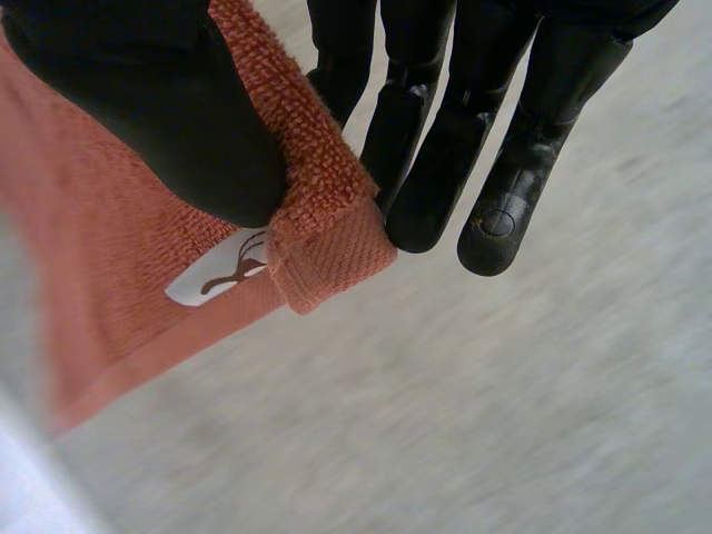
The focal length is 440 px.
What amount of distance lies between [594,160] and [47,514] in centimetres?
80.5

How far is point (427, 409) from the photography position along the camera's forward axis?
22.30 inches

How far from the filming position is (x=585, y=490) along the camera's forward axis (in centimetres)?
58.0

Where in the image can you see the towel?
[324,238]

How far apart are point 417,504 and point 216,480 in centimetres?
25.4

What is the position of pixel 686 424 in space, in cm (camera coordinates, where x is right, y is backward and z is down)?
(46.3, -60.0, 22.3)

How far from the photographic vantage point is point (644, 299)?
608 millimetres

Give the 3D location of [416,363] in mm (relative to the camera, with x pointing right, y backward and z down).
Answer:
(84, -570, 130)

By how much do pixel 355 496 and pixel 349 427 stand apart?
0.085 meters

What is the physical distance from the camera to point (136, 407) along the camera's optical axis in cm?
52.9

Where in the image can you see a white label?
(217, 279)

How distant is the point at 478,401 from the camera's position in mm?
574

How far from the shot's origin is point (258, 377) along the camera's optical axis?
1.799ft

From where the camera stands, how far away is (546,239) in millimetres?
601

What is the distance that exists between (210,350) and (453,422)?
32.4 cm

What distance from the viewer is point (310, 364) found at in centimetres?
55.7
